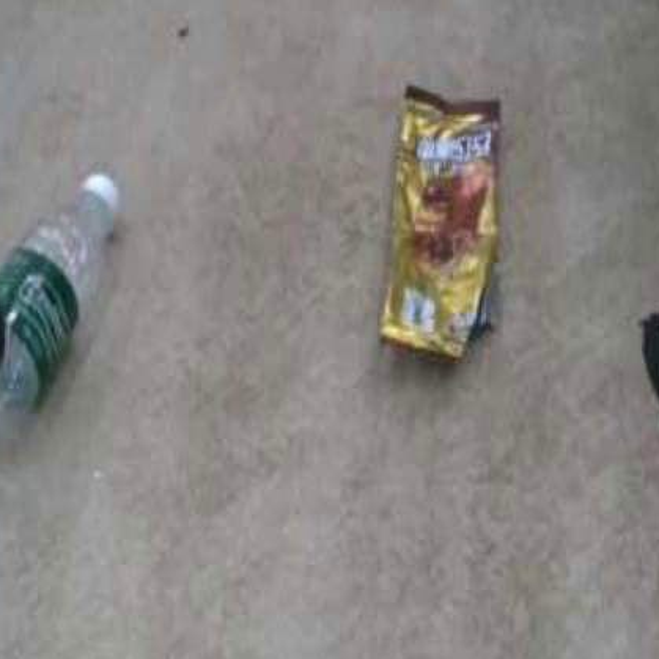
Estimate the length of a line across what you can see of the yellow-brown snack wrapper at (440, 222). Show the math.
True size ≈ 7.0 cm
Edges: (393, 218), (496, 228)
Size in pixels = sqrt((496 - 393)^2 + (228 - 218)^2) = 103 px
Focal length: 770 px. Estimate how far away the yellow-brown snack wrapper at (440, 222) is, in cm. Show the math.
Depth = focal length * true size / size in pixels = 770 * 7.0 / 103 = 52.3 cm
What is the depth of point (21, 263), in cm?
51.0
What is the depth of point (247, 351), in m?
0.510
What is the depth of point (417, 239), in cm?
51.9
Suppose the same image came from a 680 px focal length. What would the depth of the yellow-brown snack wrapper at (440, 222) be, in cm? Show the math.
Depth = focal length * true size / size in pixels = 680 * 7.0 / 103 = 46.2 cm
